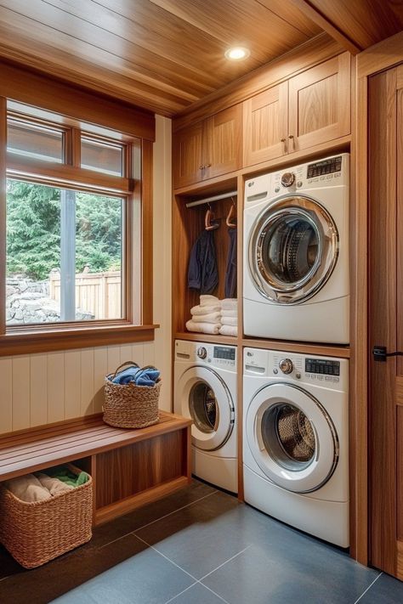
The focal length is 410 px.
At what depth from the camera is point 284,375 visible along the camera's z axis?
2.18 metres

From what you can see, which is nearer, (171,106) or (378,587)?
(378,587)

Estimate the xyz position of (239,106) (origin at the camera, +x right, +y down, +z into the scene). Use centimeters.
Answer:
(23, -119, 247)

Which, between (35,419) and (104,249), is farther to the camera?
(104,249)

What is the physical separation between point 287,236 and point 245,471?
1.40m

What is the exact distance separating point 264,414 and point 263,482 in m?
0.37

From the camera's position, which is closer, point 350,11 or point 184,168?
point 350,11

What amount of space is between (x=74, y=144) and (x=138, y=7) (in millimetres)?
1002

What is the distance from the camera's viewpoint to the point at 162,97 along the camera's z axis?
2.66m

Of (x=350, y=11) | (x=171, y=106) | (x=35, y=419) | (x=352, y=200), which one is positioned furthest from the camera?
(x=171, y=106)

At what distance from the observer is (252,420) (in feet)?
7.64

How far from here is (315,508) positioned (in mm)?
2033

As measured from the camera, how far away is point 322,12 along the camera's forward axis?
1.58 m

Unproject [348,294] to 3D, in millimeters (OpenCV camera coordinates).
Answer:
(695, -36, 1928)

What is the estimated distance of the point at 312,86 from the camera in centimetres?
207

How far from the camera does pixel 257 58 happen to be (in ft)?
7.34

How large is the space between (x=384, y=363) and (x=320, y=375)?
32cm

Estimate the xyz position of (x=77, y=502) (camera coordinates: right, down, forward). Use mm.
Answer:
(-603, 978, 1982)

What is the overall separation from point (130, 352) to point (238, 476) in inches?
42.2

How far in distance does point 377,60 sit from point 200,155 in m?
1.23

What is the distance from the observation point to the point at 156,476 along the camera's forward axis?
254 cm

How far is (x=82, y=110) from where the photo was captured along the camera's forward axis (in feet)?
8.29

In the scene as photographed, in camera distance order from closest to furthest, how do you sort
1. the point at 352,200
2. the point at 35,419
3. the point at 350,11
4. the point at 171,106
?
the point at 350,11, the point at 352,200, the point at 35,419, the point at 171,106
